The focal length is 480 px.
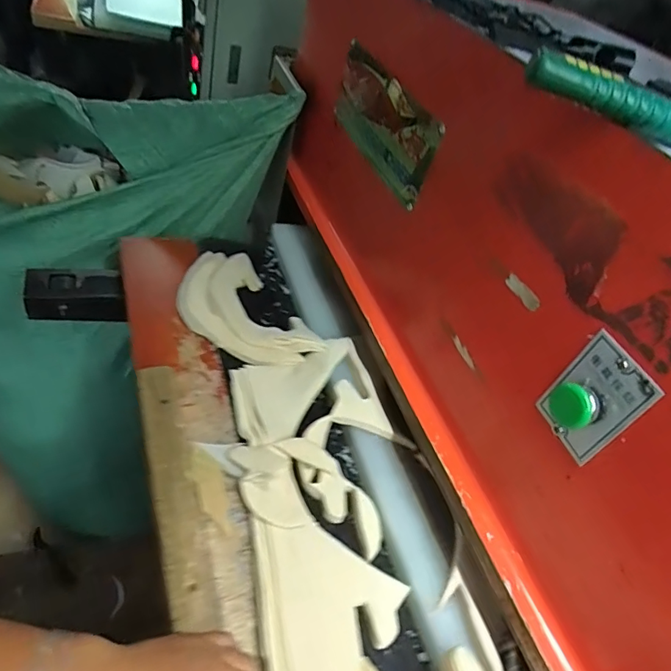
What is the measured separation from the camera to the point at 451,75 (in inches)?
26.74

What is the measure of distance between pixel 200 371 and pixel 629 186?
496mm

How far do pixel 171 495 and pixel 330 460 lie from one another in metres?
0.187

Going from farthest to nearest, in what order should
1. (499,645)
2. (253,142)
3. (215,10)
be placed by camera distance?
(215,10)
(253,142)
(499,645)

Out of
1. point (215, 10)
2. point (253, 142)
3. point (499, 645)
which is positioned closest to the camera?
point (499, 645)

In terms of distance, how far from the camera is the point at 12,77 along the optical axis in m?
0.767

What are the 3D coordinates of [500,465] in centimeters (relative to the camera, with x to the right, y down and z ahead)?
(21.4, 16.9, 62.7)

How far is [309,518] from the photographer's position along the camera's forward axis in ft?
1.656

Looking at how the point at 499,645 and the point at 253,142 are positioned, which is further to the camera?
the point at 253,142

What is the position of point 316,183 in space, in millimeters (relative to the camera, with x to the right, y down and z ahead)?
(-33, -262, 833)

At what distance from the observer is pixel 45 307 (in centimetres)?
68.5

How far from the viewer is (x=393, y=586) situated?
496 mm

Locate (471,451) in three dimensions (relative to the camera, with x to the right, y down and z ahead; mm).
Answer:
(185, 157, 656)

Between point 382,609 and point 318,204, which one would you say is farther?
point 318,204

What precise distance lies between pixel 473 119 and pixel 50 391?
911 mm

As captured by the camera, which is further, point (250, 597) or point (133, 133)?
point (133, 133)

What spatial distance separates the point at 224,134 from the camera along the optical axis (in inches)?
31.23

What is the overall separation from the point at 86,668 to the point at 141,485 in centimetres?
77.8

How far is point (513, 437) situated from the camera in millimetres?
616

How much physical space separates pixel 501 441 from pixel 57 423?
86.4cm

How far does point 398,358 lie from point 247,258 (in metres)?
0.328

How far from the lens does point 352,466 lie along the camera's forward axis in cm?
60.1

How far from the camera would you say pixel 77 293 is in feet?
2.289
